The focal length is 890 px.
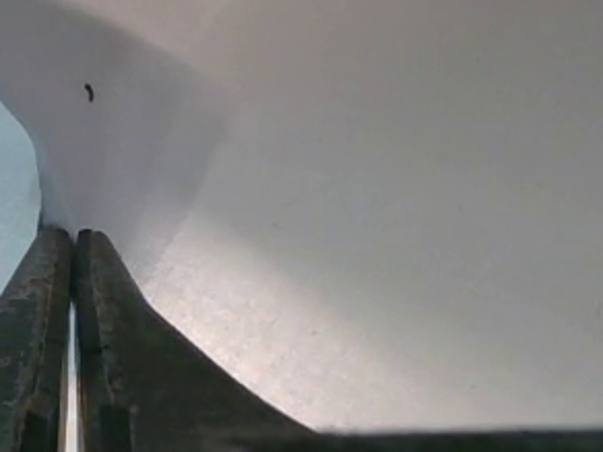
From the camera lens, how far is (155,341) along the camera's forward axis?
0.315 feet

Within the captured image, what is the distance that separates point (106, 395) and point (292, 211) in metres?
0.092

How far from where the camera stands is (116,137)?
168mm

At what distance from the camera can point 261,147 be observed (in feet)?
0.546

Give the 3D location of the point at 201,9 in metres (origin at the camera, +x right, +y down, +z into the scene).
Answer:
(-0.018, -0.039, 0.160)

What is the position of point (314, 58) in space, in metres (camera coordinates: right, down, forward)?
(0.002, -0.030, 0.161)

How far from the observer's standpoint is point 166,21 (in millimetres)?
161

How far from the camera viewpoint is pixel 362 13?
15.9cm

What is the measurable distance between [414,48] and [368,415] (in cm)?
6.9

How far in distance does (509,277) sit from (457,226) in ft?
0.041

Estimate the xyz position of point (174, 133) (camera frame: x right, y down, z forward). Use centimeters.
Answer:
(-2.4, -1.7, 16.7)

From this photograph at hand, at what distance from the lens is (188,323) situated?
17.7cm

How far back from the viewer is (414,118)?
163 mm

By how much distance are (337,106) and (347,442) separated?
5.16 inches

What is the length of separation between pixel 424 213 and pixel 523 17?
0.037m

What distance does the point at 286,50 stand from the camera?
0.529 feet

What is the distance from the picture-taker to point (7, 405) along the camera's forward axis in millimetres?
76
